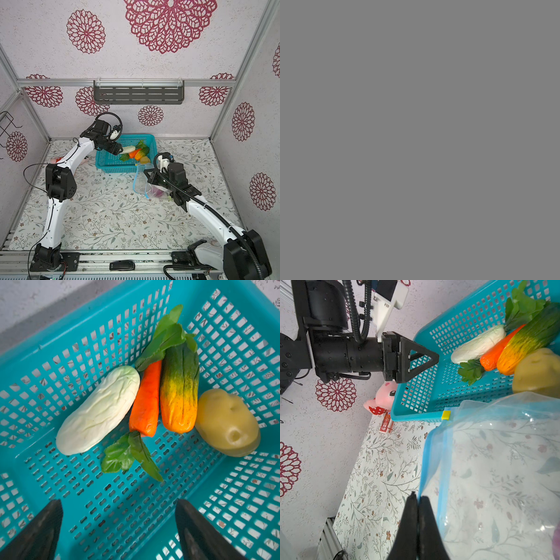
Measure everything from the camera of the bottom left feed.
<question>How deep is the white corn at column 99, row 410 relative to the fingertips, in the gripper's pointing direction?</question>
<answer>around 10.7 cm</answer>
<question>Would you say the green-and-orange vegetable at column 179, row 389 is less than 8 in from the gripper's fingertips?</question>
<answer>yes</answer>
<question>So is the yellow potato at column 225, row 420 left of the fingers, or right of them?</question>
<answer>right</answer>
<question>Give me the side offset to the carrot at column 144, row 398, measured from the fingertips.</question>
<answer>right 3.6 cm</answer>
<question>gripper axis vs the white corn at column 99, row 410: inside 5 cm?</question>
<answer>yes</answer>
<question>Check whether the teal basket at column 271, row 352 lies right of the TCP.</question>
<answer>yes</answer>
